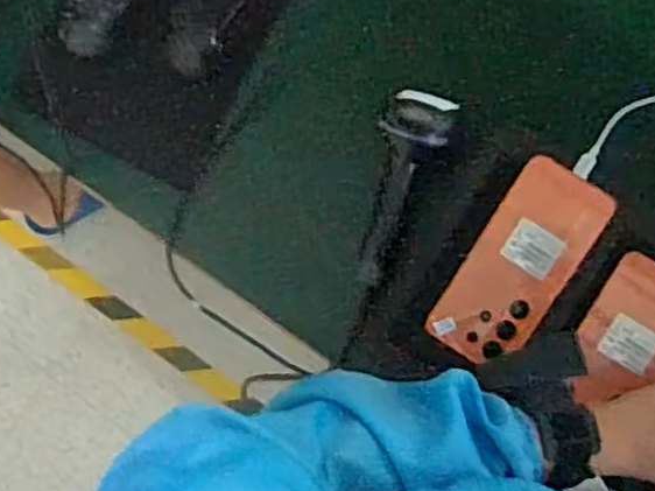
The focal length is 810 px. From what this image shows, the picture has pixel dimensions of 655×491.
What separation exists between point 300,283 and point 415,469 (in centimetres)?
30.8

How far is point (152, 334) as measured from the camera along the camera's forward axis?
4.767 feet

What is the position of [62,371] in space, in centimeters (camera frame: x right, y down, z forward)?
(-47.0, 22.6, 146.2)

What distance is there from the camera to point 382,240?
685 mm

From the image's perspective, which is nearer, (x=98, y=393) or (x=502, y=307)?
(x=502, y=307)

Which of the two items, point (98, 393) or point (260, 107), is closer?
point (260, 107)

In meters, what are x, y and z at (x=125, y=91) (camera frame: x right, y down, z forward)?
(-0.182, -0.138, 0.753)

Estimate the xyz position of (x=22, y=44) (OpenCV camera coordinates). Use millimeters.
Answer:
(-278, -182, 770)

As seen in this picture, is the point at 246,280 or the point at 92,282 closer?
the point at 246,280

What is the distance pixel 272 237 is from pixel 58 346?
2.882 feet

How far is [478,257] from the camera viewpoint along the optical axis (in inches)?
25.79

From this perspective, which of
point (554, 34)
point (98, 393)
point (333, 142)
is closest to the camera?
point (554, 34)

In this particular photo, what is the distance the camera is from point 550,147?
64.5cm

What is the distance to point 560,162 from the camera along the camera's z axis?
63.9 cm

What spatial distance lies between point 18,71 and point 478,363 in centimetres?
49.6

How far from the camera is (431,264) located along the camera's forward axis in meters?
0.666

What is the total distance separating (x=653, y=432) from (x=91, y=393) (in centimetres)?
117.2

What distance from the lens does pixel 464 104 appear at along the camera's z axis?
671 millimetres

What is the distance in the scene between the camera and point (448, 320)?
0.659 metres

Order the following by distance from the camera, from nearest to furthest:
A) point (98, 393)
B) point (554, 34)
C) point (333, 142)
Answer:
point (554, 34)
point (333, 142)
point (98, 393)

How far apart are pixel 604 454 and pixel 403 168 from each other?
30.1 cm

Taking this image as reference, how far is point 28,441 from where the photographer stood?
1449 mm

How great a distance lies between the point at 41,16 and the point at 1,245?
82.4cm
